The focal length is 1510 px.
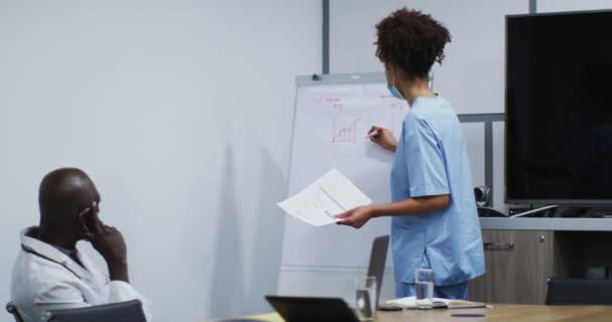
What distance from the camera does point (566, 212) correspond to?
6.62 m

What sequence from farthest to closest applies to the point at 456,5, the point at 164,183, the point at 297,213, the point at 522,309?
the point at 456,5
the point at 164,183
the point at 297,213
the point at 522,309

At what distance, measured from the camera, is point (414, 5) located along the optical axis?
7.51 meters

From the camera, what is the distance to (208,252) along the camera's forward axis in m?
6.56

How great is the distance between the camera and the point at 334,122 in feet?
20.8

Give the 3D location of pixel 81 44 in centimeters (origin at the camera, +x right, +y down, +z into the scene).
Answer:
(-82, -42, 548)

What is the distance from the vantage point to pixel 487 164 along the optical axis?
280 inches

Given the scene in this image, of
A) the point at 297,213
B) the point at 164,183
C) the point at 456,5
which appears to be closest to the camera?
the point at 297,213

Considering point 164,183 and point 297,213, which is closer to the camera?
point 297,213

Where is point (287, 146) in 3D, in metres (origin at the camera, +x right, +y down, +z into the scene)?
(-0.09, -0.07, 7.42)

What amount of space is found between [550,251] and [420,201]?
1633mm

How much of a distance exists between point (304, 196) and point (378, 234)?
1.11 metres

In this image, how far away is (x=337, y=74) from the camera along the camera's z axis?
21.2 feet

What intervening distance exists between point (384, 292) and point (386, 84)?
2.83 ft

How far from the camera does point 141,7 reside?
5.96 m

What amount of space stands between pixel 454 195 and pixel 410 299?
1079mm

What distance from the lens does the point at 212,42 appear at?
666 cm

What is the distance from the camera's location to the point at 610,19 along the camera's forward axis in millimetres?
6358

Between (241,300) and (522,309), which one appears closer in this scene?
(522,309)

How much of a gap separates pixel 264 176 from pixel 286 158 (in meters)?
0.29

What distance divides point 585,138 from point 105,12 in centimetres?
213

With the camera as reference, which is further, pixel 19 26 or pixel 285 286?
pixel 285 286

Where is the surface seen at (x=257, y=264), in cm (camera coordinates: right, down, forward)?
(-23, 48, 708)
